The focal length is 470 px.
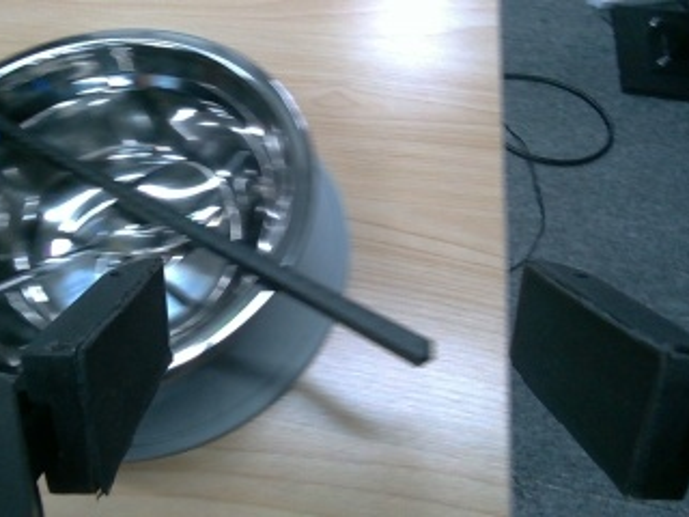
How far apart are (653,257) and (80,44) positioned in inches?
40.44

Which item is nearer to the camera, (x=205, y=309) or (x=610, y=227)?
(x=205, y=309)

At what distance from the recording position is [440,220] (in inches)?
7.69

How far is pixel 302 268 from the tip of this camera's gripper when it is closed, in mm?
65

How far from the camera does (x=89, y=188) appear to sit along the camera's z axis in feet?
0.572

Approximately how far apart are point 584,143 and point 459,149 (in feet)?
3.219

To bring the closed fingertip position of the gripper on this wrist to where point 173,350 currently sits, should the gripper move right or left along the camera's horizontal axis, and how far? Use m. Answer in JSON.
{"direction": "left", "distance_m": 0.041}

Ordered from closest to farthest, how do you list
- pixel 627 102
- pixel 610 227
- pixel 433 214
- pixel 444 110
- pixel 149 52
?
pixel 149 52, pixel 433 214, pixel 444 110, pixel 610 227, pixel 627 102

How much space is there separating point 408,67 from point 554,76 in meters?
1.075

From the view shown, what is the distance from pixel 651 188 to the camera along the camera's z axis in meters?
1.009

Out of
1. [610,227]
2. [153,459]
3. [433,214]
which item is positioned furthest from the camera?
[610,227]

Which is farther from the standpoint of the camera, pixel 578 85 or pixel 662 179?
pixel 578 85

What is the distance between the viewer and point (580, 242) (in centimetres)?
94.1

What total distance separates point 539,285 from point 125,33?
0.165 meters

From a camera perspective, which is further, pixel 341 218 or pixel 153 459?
pixel 341 218

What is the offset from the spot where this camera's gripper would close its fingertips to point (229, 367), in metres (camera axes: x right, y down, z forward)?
(-0.037, 0.028, 0.042)

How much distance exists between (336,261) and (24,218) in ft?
0.388

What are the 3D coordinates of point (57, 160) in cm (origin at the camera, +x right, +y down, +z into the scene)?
(-10.6, -3.6, 16.1)

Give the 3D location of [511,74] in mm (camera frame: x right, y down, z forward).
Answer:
(391, -436, 1148)

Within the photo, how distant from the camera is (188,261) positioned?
0.563ft

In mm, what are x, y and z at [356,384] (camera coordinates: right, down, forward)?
(4, 43, 162)

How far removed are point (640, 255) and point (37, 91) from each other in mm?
1022

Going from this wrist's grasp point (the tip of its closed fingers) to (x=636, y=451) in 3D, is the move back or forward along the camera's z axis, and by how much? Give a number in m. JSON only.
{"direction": "back", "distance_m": 0.042}

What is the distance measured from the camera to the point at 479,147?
215 mm

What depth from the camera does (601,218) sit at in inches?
38.08

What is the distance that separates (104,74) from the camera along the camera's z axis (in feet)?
0.552

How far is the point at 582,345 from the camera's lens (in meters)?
0.080
